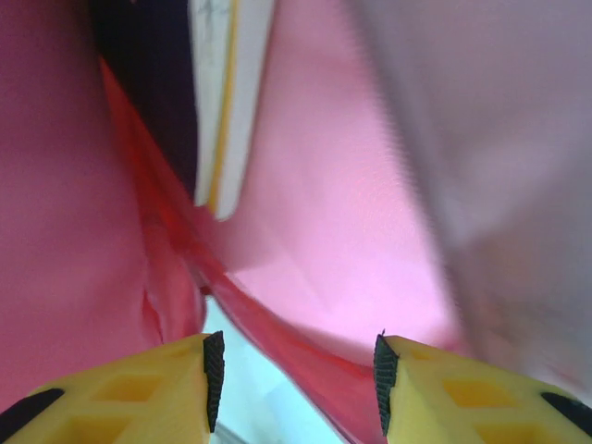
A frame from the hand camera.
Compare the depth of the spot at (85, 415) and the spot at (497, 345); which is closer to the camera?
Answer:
the spot at (85, 415)
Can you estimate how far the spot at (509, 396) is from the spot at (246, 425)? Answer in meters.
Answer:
approximately 0.582 meters
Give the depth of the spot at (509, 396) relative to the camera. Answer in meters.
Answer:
approximately 0.062 meters
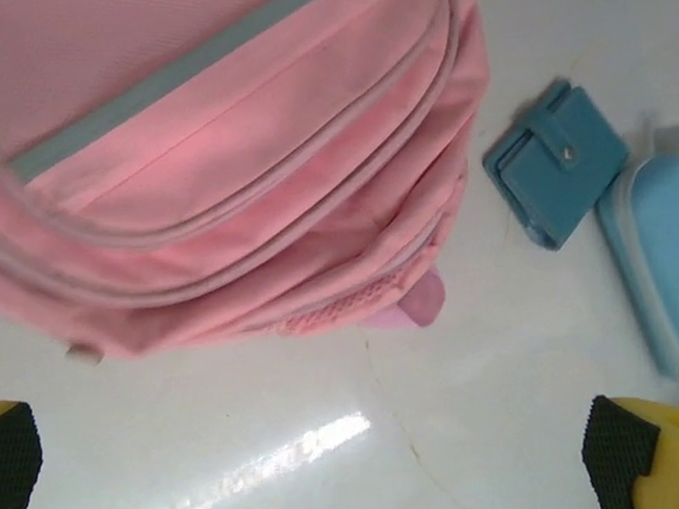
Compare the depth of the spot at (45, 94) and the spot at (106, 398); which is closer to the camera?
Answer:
the spot at (45, 94)
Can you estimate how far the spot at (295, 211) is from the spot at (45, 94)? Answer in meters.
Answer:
approximately 0.108 meters
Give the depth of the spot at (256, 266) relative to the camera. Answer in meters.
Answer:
approximately 0.240 meters
